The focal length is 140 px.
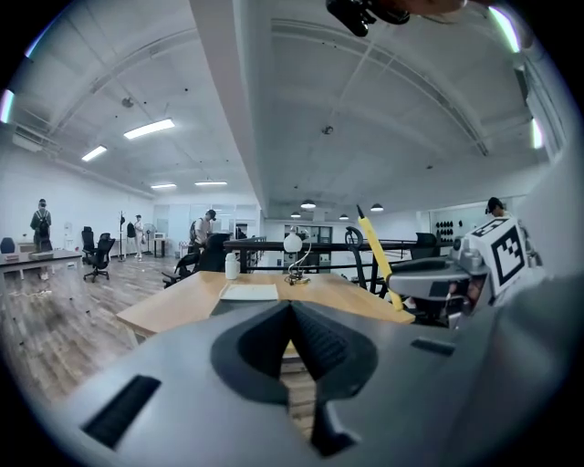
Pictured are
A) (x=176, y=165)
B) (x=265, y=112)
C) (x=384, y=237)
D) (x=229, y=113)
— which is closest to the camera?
(x=229, y=113)

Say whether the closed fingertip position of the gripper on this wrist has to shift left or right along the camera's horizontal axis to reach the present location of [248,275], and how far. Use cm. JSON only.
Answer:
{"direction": "left", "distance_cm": 34.4}

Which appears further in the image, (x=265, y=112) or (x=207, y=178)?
(x=207, y=178)

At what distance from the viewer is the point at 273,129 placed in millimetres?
2527

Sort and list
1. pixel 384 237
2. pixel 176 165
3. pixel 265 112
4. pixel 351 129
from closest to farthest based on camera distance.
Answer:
1. pixel 265 112
2. pixel 351 129
3. pixel 176 165
4. pixel 384 237

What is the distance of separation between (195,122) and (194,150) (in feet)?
4.061

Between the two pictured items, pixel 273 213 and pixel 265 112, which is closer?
pixel 265 112

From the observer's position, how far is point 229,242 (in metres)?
1.174

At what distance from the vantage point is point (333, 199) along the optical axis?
6372mm

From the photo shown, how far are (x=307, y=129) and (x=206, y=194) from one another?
4.536 metres

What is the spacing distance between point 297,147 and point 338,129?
43.31 inches

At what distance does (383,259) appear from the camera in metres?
0.167

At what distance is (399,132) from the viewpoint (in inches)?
88.37

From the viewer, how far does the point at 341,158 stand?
3542 mm

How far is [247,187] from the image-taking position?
5.500 m

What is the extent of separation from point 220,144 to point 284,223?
4886mm

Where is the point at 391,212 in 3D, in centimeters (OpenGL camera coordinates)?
(473.2, 97.6, -564.9)

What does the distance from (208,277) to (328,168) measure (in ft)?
14.409

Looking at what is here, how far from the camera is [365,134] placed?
8.317ft

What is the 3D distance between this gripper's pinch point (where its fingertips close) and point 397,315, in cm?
62.4

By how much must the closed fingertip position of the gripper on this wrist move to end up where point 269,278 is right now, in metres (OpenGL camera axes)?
(-0.170, -0.286, -0.883)

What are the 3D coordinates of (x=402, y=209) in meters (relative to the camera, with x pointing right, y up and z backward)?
(4.986, 1.083, -5.104)

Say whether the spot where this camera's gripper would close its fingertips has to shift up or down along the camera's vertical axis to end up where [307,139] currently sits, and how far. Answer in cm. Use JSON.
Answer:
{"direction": "up", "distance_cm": 228.7}

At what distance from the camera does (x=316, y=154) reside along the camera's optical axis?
3.452m

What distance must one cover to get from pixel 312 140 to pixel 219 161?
330.7 centimetres

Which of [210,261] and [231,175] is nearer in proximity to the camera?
[210,261]

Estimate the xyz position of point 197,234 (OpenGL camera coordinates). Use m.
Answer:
(-2.062, -0.031, -2.682)
